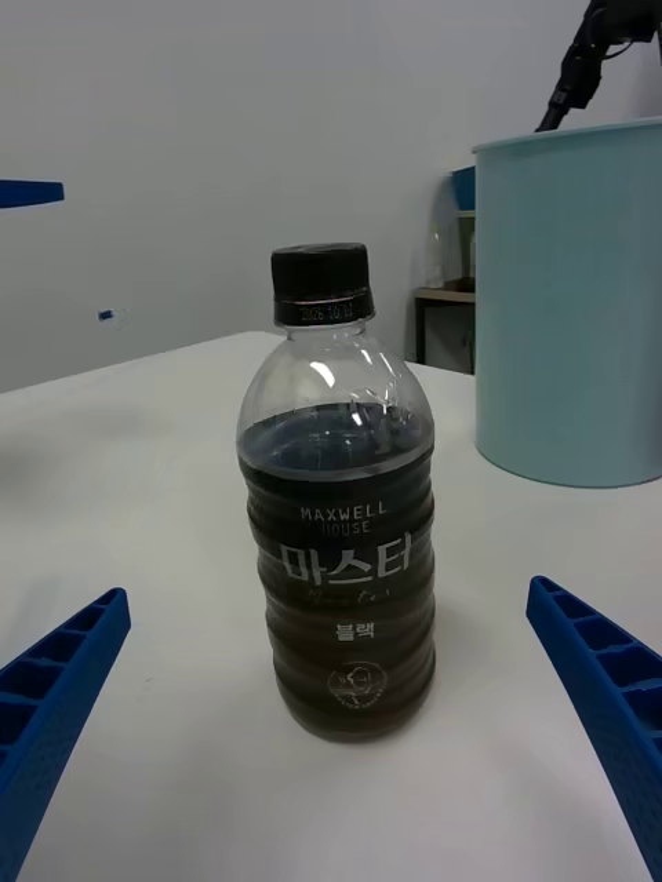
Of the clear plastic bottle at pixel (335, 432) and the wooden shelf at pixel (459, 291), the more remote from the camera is the wooden shelf.
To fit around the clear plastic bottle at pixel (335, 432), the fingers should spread 6 cm.
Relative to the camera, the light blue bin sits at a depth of 31 cm.
